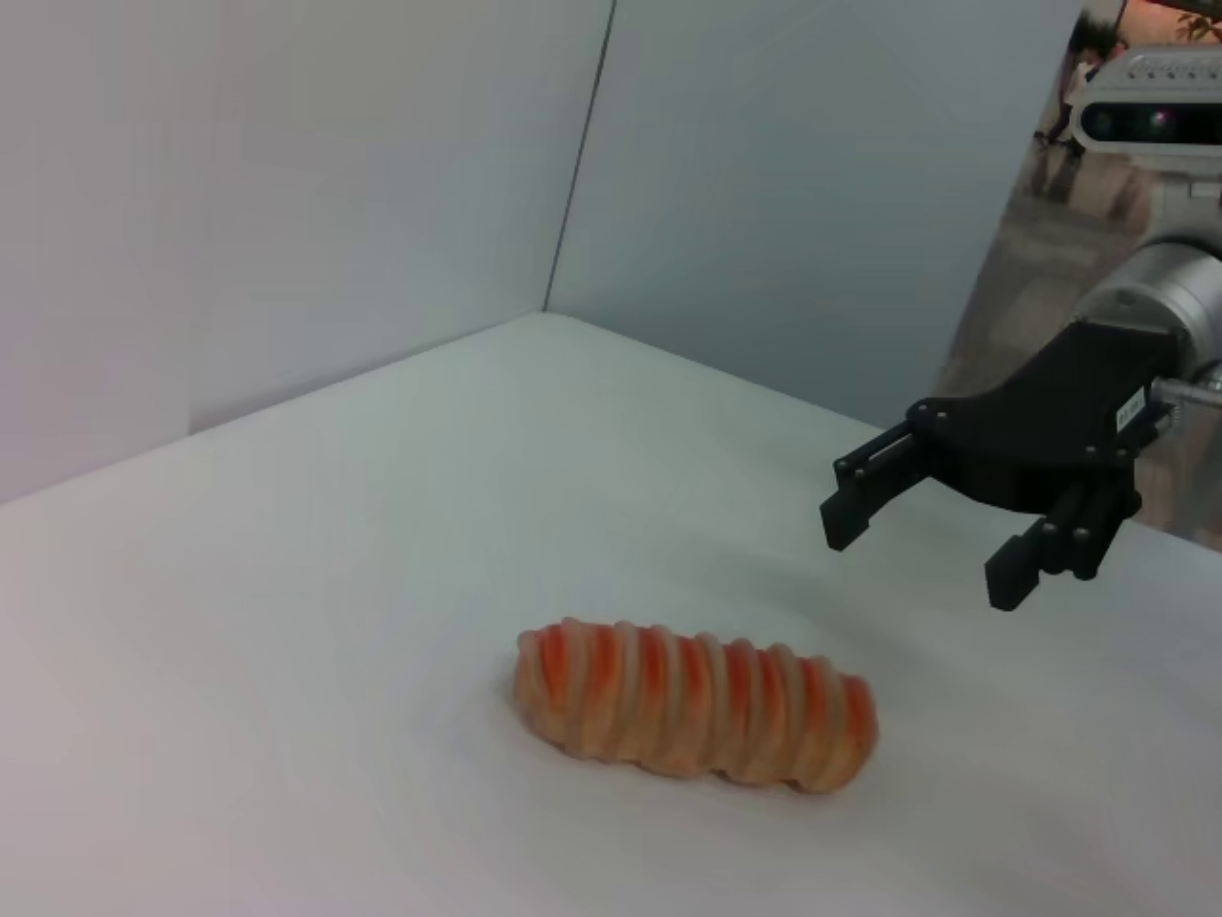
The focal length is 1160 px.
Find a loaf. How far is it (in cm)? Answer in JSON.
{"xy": [673, 705], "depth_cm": 41.1}
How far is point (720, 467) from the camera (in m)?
0.703
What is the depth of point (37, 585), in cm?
44.3
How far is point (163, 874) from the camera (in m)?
0.332
